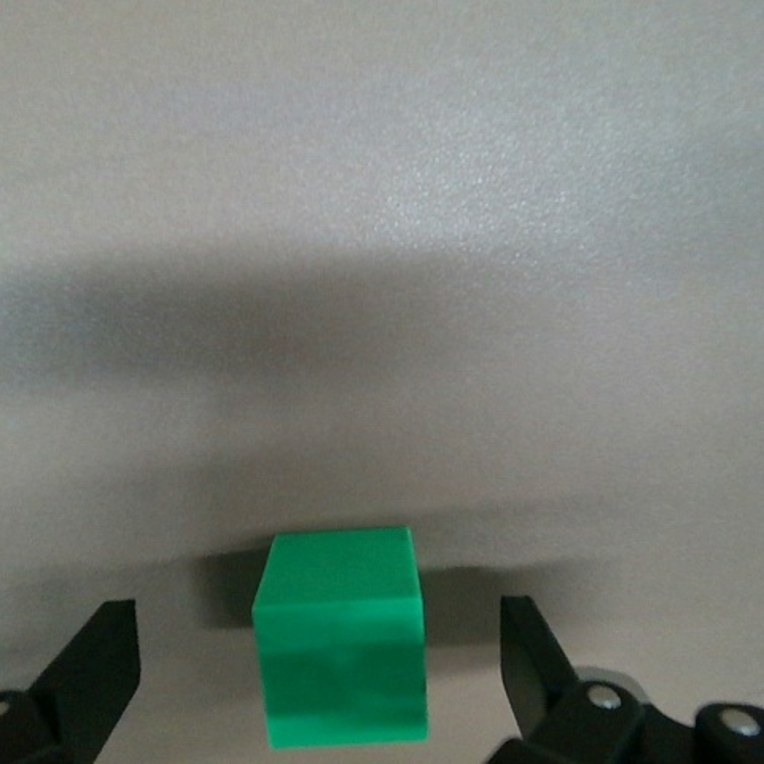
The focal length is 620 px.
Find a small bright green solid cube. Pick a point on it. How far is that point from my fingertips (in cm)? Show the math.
Where the fingertips would meet: pixel (320, 608), depth ≈ 16.4 cm
Small bright green solid cube: pixel (341, 604), depth ≈ 12.4 cm
Ahead = object depth − fingertip depth = 12.4 − 16.4 = -4.0 cm
Right of the fingertips ≈ 0.7 cm
Down from the fingertips ≈ -1.5 cm
Straight-line distance = √(ahead² + right² + down²) = √((-4.0)² + 0.7² + (-1.5)²) = 4.3 cm
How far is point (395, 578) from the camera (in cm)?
13.1
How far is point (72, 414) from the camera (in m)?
0.15
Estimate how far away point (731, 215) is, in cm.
13.8
